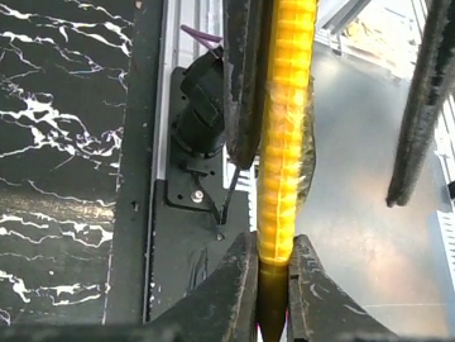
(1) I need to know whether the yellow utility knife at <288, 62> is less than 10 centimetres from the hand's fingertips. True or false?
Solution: true
